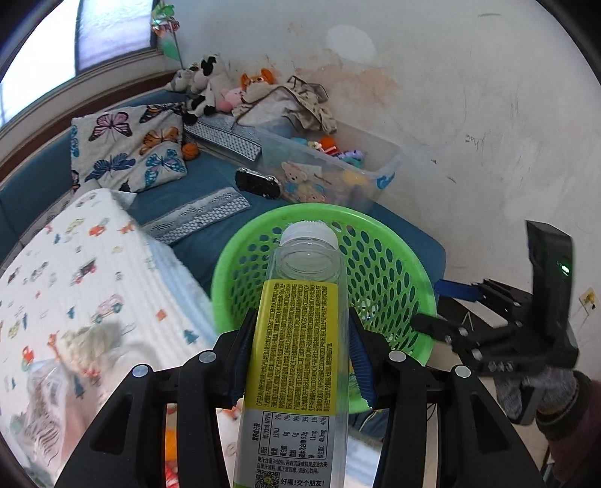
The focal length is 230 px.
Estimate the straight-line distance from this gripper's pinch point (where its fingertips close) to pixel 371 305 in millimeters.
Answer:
283

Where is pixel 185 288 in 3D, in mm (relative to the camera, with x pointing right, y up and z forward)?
(-126, -37, 233)

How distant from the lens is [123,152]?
0.711m

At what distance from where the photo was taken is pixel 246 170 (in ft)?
2.555

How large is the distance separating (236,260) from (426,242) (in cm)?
74.5

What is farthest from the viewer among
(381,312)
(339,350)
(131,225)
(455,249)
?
(455,249)

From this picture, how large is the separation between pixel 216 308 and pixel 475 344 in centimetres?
22.6

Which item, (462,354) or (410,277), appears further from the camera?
(410,277)

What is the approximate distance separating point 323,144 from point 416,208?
1.412 feet

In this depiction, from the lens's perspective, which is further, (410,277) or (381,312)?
(381,312)

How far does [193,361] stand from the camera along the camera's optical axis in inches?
2.88

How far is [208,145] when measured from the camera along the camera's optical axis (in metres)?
0.969

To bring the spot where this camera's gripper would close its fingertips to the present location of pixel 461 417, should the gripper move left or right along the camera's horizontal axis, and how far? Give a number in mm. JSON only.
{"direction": "right", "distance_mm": 48}

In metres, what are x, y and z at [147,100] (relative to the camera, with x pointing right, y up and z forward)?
(-0.765, 0.781, 0.776)

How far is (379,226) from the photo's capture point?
0.324m

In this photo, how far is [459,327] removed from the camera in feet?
0.460

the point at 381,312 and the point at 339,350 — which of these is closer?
the point at 339,350

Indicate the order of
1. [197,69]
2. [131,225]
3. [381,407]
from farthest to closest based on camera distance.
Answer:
[197,69] → [131,225] → [381,407]

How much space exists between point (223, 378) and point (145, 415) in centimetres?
3.2

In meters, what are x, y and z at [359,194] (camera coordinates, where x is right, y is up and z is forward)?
(0.174, 0.177, 0.636)

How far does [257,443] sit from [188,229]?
0.729 m

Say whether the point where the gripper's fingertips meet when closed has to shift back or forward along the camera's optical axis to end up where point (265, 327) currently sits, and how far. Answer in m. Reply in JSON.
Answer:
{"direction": "back", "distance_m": 0.037}

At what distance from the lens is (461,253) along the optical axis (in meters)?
0.758

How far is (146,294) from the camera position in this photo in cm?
21.7

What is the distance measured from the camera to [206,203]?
773 mm

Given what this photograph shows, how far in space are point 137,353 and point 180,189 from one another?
0.808 m

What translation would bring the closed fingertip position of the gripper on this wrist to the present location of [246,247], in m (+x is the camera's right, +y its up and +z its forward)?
(-0.066, 0.045, 0.154)
